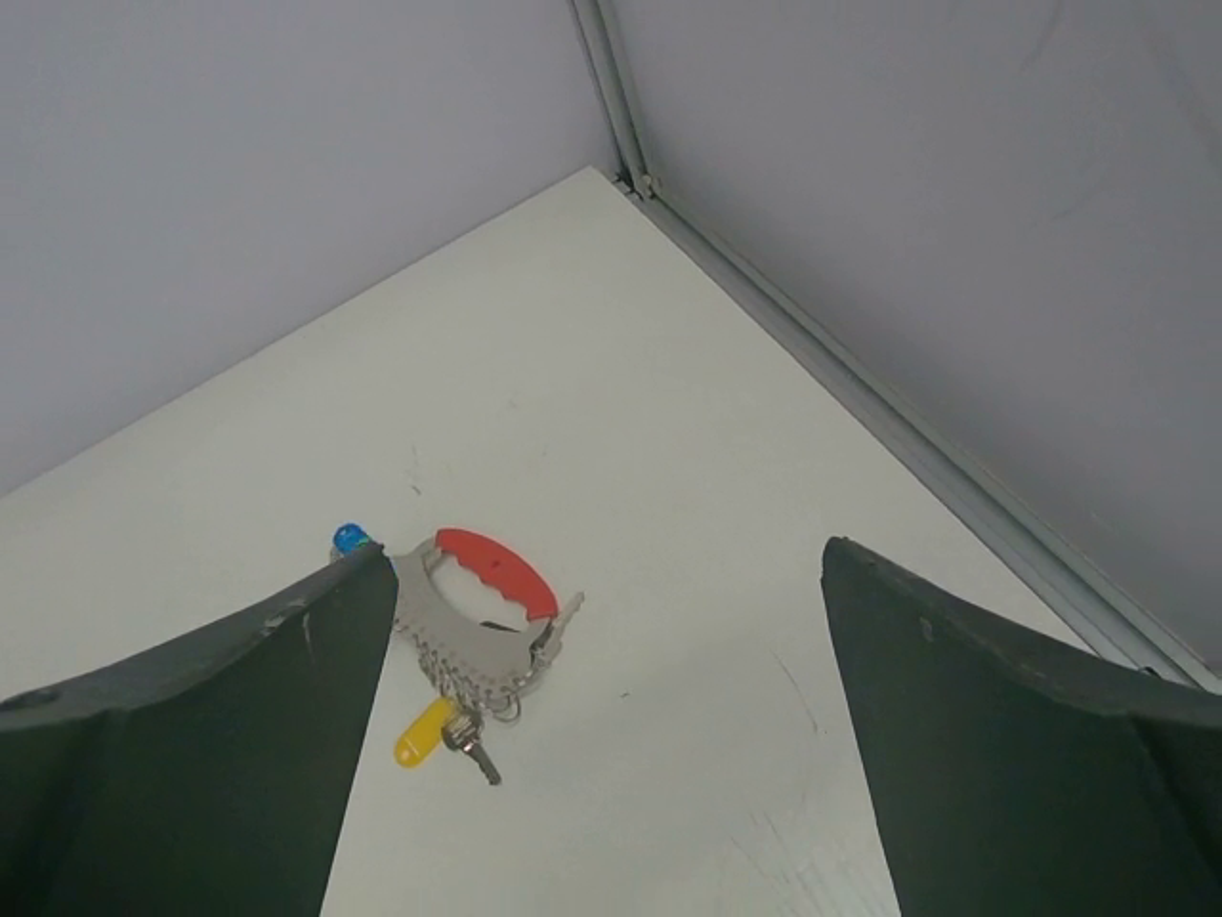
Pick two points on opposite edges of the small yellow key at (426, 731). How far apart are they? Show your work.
Physical size ≈ 4.6 cm
Endpoints: (399, 762), (453, 703)
Apparent size = sqrt((453 - 399)^2 + (762 - 703)^2) = 80 px
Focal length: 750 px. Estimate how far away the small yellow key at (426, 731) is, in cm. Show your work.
Depth = focal length * physical size / apparent size = 750 * 4.6 / 80 = 43.1 cm
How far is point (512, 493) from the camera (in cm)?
53.9
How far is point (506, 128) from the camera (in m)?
0.719
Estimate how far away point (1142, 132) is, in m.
0.272
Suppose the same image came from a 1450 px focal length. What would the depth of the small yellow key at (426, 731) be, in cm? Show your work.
Depth = focal length * physical size / apparent size = 1450 * 4.6 / 80 = 83.4 cm
